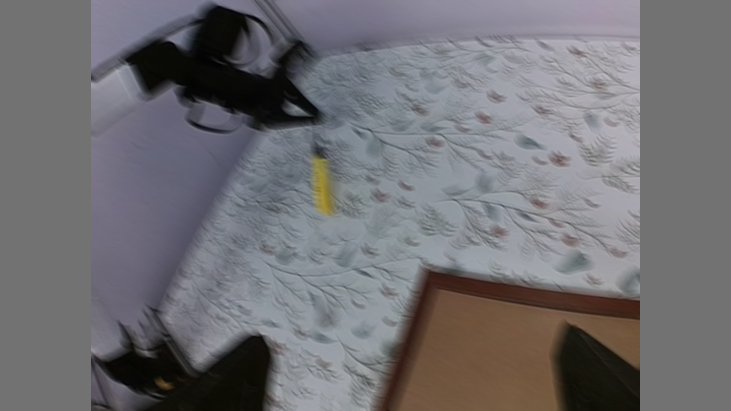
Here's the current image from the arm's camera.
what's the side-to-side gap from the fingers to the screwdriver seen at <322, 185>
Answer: 0.122 m to the left, more or less.
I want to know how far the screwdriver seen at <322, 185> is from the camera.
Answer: The screwdriver seen at <322, 185> sits about 0.495 m away.
